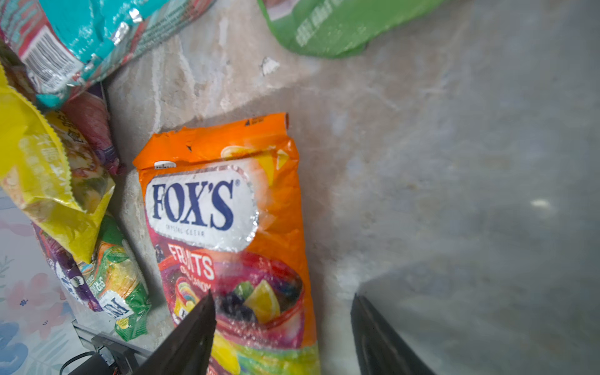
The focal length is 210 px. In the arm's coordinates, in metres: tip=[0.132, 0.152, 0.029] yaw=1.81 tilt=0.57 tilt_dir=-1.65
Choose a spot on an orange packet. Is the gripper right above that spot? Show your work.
Orange packet: at (208, 208)
Going straight down, the gripper lands at: (281, 307)
Gap right in the picture ≈ -0.035 m
Gap up in the picture ≈ 0.039 m
Picture right, in the arm's axes = (cos(yaw), sin(yaw)) = (cos(1.81), sin(1.81)) = (-0.237, 0.972)
Picture up, in the arm's axes = (-sin(yaw), cos(yaw)) = (-0.972, -0.237)
Move = gap right × picture right + gap up × picture up = -0.035 × (-0.237, 0.972) + 0.039 × (-0.972, -0.237) = (-0.030, -0.043) m
Target = tip + move = (0.132, 0.152) + (-0.030, -0.043) = (0.102, 0.109) m
Length of the move = √((-0.030)² + (-0.043)²) = 0.052 m
Lined up (within 0.02 m)? 0.052 ≥ 0.02, so no
